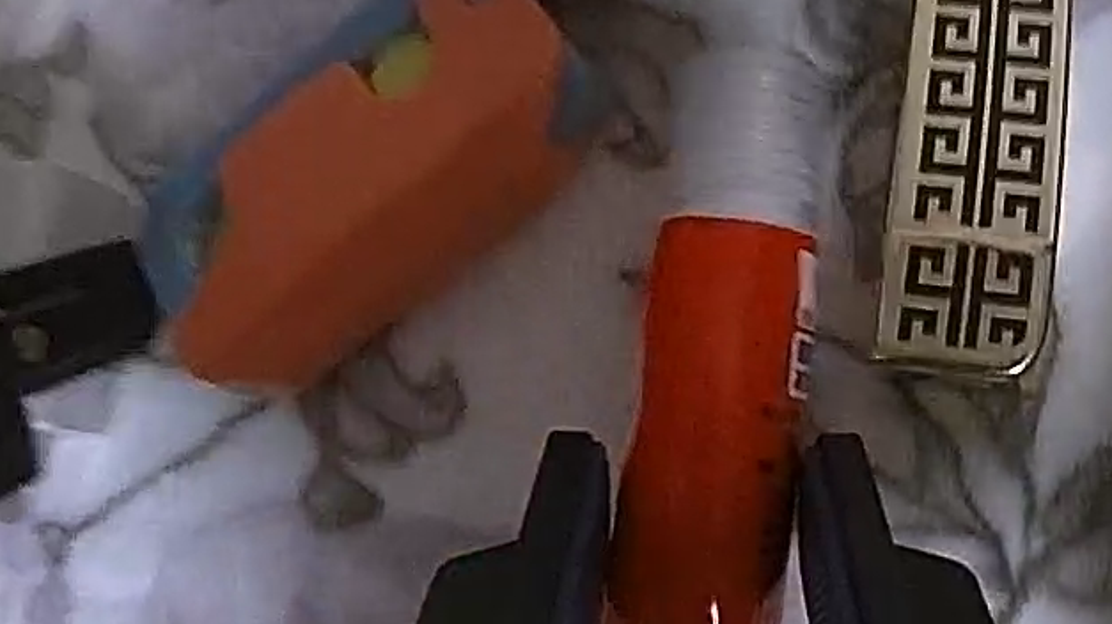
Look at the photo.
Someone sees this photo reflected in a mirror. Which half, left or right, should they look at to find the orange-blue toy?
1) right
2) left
1)
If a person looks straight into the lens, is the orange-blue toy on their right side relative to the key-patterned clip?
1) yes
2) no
1)
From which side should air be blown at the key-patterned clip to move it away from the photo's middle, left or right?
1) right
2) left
2)
